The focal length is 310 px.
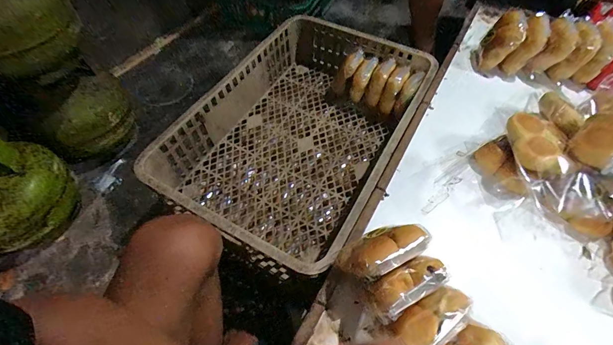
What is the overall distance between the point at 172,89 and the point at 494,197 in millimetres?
989

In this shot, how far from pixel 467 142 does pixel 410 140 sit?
109mm

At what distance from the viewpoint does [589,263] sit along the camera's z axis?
463mm

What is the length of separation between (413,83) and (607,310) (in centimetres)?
52.6

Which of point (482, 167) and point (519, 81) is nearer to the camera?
point (482, 167)

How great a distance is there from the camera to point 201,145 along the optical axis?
0.74m

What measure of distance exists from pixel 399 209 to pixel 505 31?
46.9cm

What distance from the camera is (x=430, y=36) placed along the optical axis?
1025 millimetres

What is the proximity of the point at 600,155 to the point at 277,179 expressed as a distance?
0.57m

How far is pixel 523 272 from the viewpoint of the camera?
463 millimetres

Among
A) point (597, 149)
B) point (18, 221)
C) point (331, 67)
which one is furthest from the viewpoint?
point (331, 67)

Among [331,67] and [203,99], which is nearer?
[203,99]

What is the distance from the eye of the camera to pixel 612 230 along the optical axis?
0.46m

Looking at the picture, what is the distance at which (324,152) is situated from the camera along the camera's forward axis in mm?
763

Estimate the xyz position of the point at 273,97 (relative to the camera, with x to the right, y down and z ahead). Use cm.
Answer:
(-9.1, -20.8, 86.3)

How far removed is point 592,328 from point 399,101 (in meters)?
0.53

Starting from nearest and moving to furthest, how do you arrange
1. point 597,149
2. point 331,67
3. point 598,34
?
point 597,149
point 598,34
point 331,67

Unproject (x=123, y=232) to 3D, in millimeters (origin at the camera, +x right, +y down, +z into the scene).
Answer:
(-491, 162, 842)

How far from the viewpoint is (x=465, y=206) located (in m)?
0.52

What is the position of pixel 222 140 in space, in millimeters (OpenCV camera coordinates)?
(-209, -81, 781)

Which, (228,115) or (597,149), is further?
(228,115)

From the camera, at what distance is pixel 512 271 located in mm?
463

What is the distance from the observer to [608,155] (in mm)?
453
